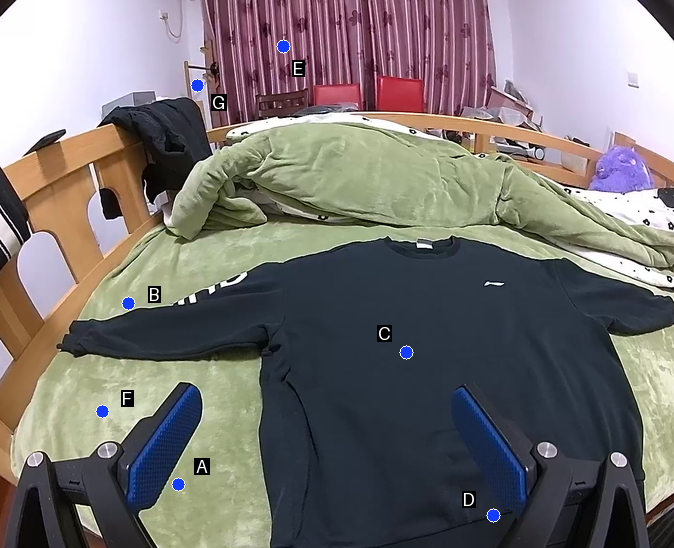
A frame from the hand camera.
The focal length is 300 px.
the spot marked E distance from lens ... 1.861 m
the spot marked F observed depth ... 0.304 m
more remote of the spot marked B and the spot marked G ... the spot marked G
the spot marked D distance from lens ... 0.194 m
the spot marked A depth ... 0.237 m
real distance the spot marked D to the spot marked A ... 0.336 m
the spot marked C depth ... 0.397 m
